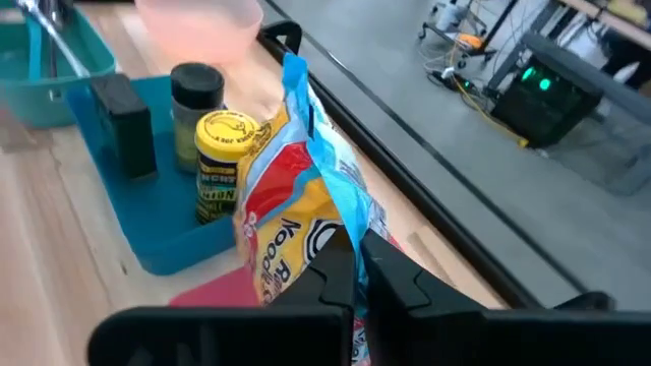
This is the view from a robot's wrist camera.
<question>What's the camera depth reading for the point at x=520, y=112?</question>
<answer>roughly 2.53 metres</answer>
<question>Work out how far the yellow-lidded jar at x=225, y=162 is from the camera's viewpoint.</question>
<answer>roughly 0.25 metres</answer>
<question>Estimate how far from the lens the point at x=411, y=40 is.</question>
<answer>roughly 3.28 metres</answer>
